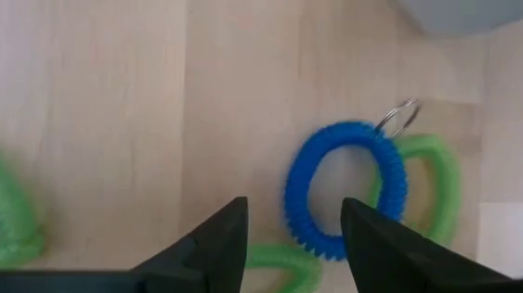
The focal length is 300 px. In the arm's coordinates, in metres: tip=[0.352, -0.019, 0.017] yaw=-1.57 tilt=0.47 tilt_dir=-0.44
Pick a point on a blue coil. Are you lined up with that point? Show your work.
Blue coil: at (345, 133)
Going straight down, the gripper lands at: (284, 214)
Error right in the picture: about 0.025 m
Error up in the picture: about 0.033 m
Picture right, in the arm's axes = (cos(yaw), sin(yaw)) = (cos(-1.57), sin(-1.57)) = (0.001, -1.000)
Picture up, in the arm's axes = (-sin(yaw), cos(yaw)) = (1.000, 0.001)
Move = error right * picture right + error up * picture up = 0.025 * (0.001, -1.000) + 0.033 * (1.000, 0.001) = (0.033, -0.025) m
New position = tip + move = (0.352, -0.019) + (0.033, -0.025) = (0.385, -0.044) m
Distance to move = sqrt(0.033^2 + (-0.025)^2) = 0.041 m
Lined up (within 0.02 m)? 0.041 >= 0.02, so no
